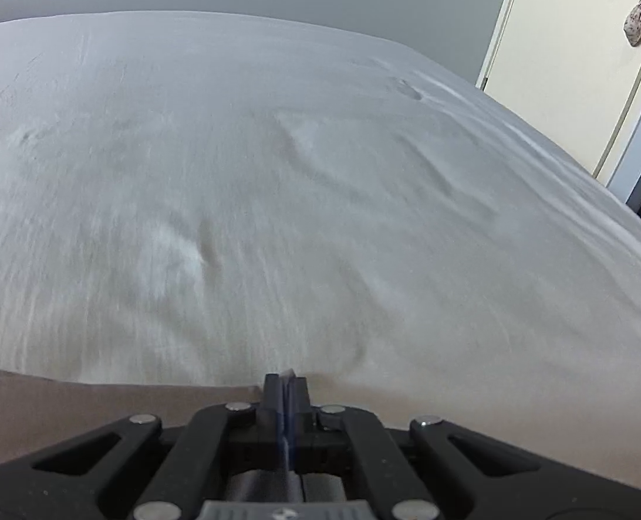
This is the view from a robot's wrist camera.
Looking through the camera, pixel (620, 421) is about 0.18 m away.
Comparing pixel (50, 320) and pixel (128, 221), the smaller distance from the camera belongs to pixel (50, 320).
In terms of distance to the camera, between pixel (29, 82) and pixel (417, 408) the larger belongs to pixel (29, 82).
